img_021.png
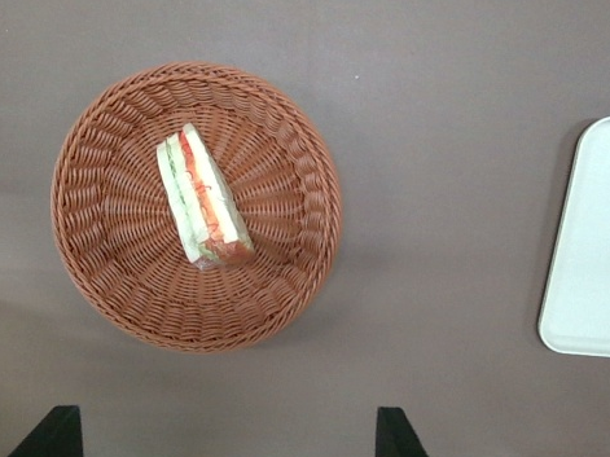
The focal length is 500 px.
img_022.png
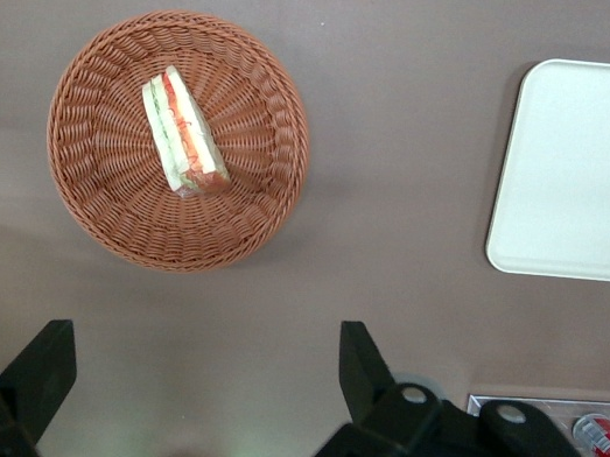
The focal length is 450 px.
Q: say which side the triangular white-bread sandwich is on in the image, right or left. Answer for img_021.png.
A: Left
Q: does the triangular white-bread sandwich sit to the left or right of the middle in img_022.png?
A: Left
